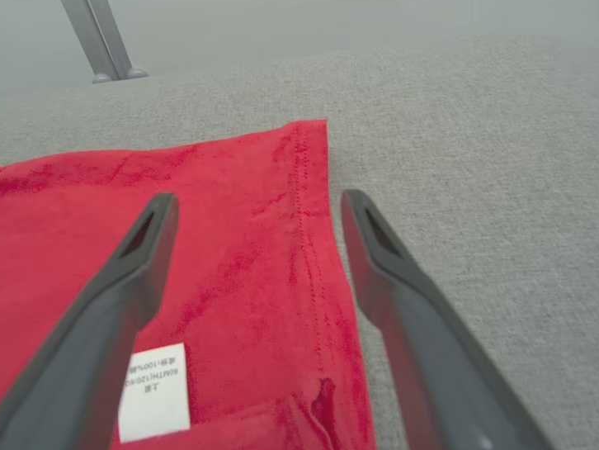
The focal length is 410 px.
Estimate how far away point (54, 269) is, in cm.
21.0
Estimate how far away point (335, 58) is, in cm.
36.7
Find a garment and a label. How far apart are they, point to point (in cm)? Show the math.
Garment: pixel (4, 272), depth ~ 21.5 cm
Label: pixel (153, 392), depth ~ 15.4 cm
Offset across the image ~ 9.8 cm
Depth offset = 21.5 - 15.4 = 6.1 cm
Total distance = sqrt(offset across the image**2 + depth offset**2) = sqrt(9.8**2 + 6.1**2) = 11.5 cm
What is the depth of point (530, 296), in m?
0.171
